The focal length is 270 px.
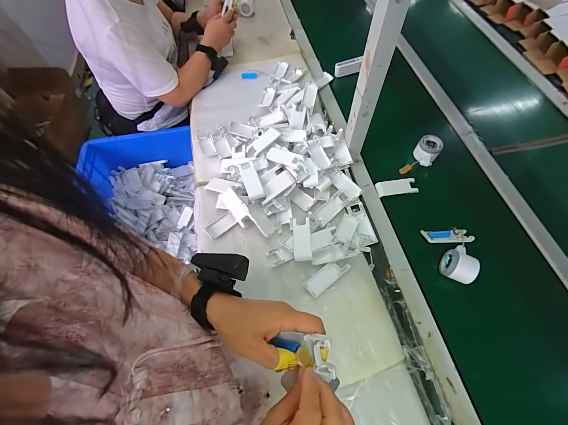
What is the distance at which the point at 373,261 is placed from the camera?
587mm

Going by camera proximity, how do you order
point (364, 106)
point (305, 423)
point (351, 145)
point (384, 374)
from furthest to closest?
point (351, 145) > point (364, 106) > point (384, 374) > point (305, 423)

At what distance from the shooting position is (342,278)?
0.56 metres

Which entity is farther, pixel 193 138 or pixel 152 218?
pixel 152 218

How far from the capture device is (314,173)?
2.143ft

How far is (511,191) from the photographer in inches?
26.73

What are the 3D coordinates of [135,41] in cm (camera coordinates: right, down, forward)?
(-47.3, -54.3, 84.4)

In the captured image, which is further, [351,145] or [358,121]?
[351,145]

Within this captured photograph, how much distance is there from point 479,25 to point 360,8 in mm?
632

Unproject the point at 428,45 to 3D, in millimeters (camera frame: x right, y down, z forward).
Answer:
(601, -697, 1109)

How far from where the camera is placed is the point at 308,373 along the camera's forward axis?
26.7cm

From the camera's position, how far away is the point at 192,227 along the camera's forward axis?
0.82 meters

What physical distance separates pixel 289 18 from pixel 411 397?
128.8 centimetres

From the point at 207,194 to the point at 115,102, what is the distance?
0.57m

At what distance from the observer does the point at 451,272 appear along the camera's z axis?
551 mm

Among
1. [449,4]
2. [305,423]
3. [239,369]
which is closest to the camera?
[305,423]

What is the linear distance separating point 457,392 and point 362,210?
385 mm

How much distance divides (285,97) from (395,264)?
1.881ft

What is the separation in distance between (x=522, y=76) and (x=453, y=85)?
0.20m

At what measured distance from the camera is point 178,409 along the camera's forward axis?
246mm

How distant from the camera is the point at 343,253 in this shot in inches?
22.64

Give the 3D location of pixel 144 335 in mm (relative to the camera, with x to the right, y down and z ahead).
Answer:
(-134, 118, 255)

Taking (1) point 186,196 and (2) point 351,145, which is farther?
(1) point 186,196
